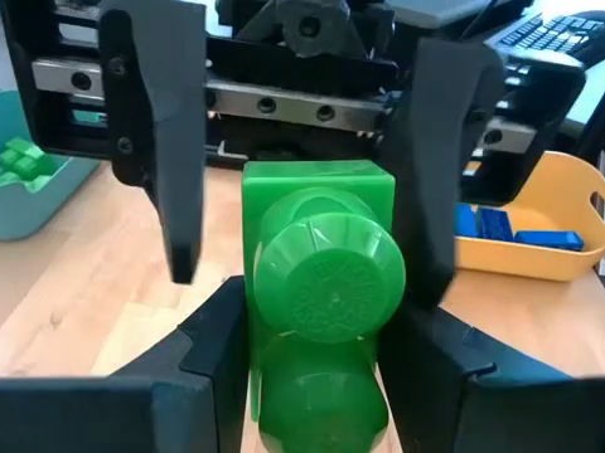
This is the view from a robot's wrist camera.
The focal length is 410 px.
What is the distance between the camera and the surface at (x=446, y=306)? Its depth is about 39.6 centimeters.
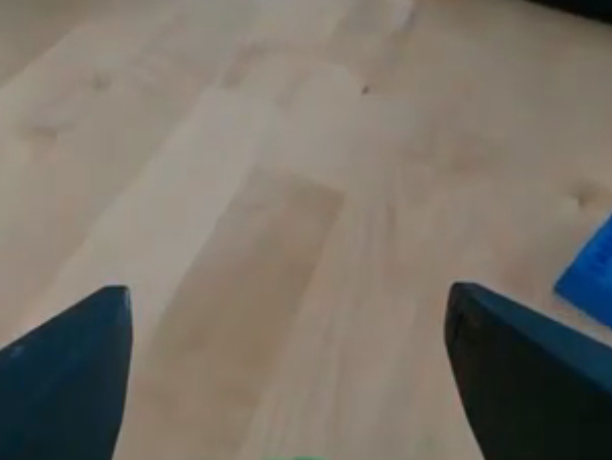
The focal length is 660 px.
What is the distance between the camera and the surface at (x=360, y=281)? Its depth is about 28.8 centimeters.
